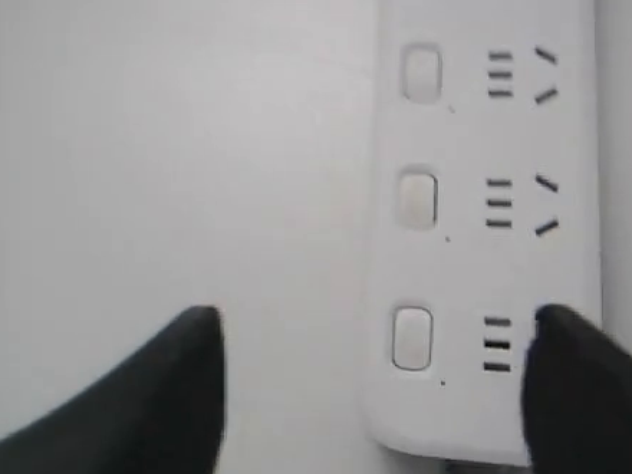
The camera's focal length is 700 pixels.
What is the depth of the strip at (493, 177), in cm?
22.8
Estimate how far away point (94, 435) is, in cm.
7.8
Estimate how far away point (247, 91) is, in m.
0.277
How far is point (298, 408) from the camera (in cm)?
24.5
